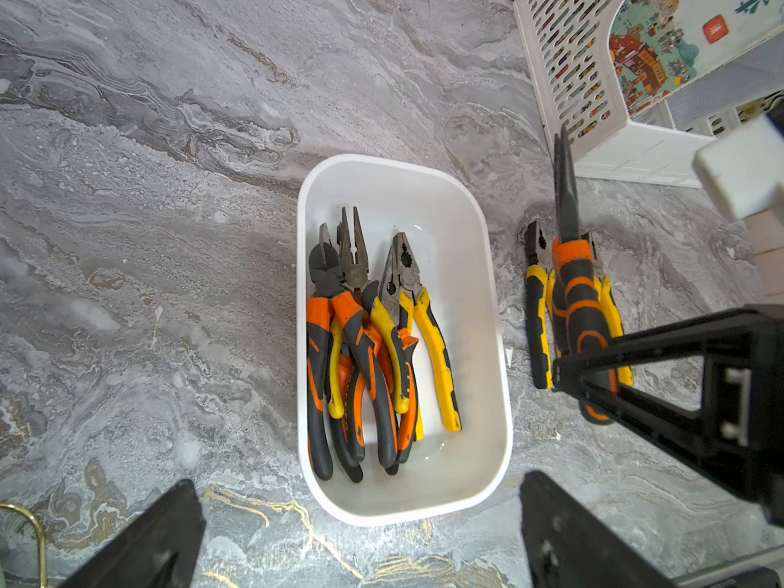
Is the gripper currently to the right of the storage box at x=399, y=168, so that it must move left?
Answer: no
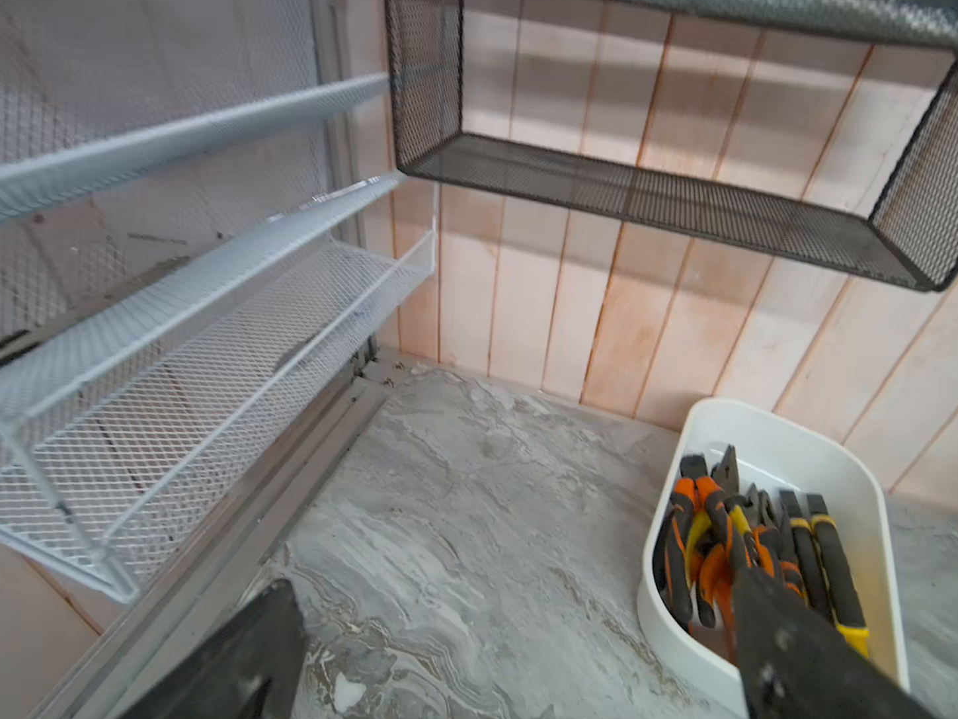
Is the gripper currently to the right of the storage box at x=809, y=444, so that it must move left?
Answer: no
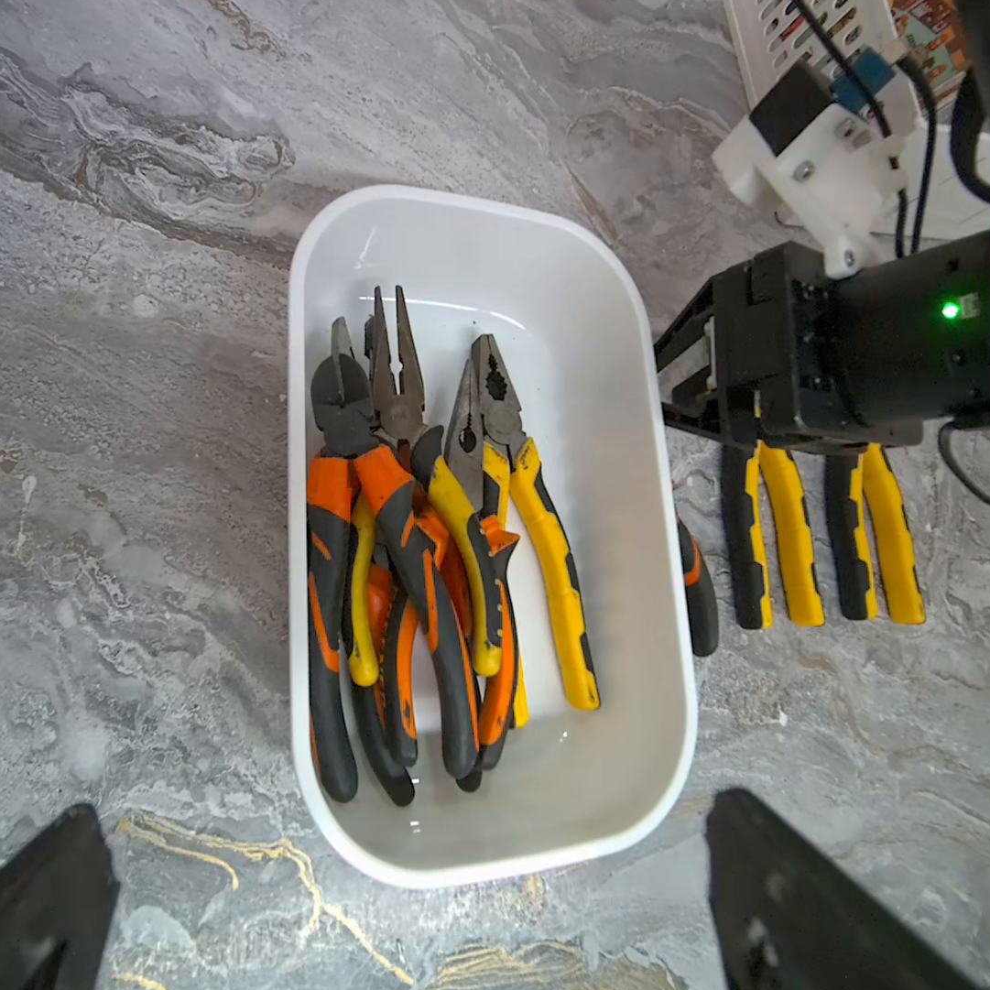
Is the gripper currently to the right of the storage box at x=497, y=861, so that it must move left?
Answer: no
